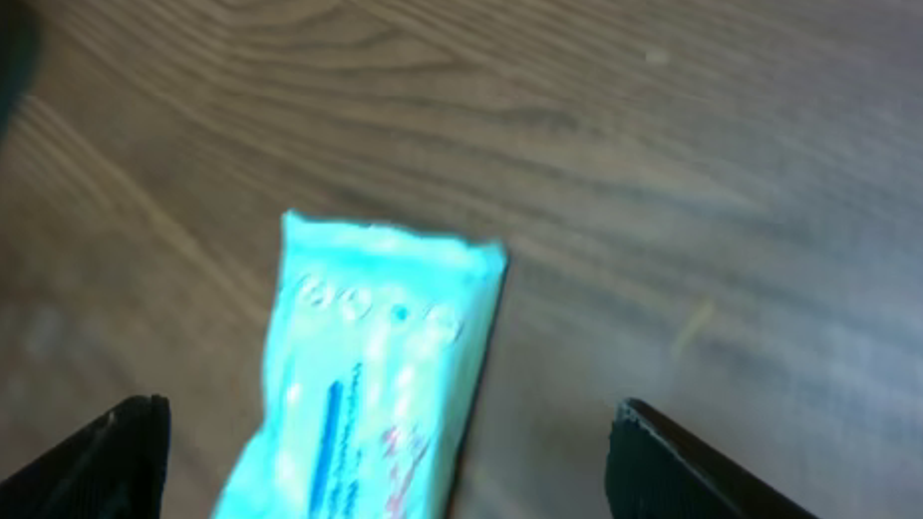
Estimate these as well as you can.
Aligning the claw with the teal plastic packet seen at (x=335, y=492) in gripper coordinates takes 17mm to the left and 107mm down.
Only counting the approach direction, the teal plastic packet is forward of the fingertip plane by 82mm.
